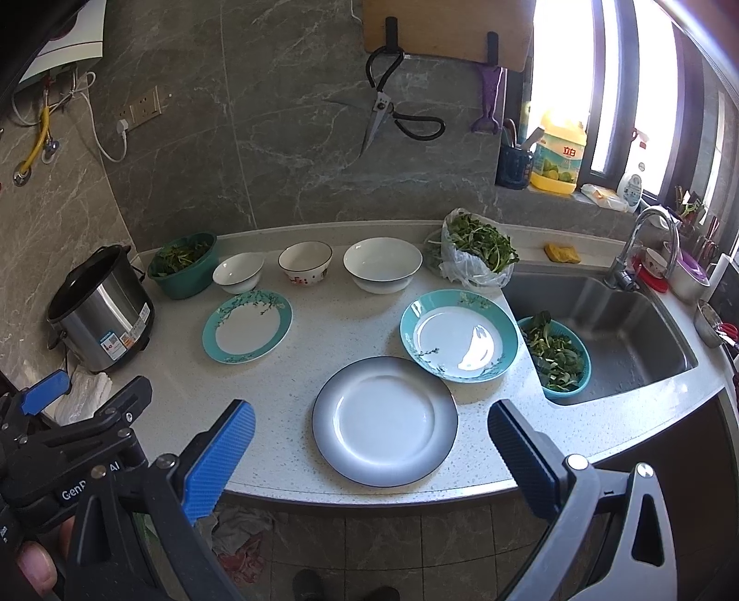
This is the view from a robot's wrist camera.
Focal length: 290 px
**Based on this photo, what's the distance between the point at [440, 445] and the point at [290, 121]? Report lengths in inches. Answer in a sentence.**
The real-world distance between the point at [440, 445] and the point at [290, 121] is approximately 26.3 in.

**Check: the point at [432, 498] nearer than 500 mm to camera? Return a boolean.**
True

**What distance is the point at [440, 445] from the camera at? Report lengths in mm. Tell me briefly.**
The point at [440, 445] sits 353 mm from the camera.

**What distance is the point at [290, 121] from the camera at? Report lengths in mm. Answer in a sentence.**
The camera is separated from the point at [290, 121] by 476 mm.

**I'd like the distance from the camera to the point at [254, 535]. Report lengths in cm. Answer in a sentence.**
The camera sees the point at [254, 535] at a depth of 85.2 cm.

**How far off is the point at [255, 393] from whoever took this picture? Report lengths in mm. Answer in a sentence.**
The point at [255, 393] lies at roughly 426 mm from the camera.

